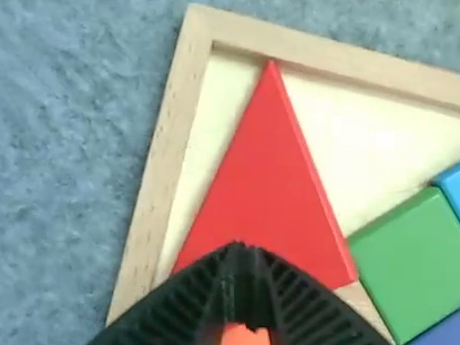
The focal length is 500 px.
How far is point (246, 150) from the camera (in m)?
0.152
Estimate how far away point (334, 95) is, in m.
0.160
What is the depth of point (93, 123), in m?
0.157
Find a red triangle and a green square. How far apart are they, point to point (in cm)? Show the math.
Red triangle: at (265, 201), depth: about 15.1 cm
Green square: at (420, 267), depth: about 15.5 cm
Gap in the image plane: about 5.2 cm
Depth gap = 15.5 - 15.1 = 0.4 cm
Distance = sqrt(gap in the image plane^2 + depth gap^2) = sqrt(5.2^2 + 0.4^2) = 5.2 cm
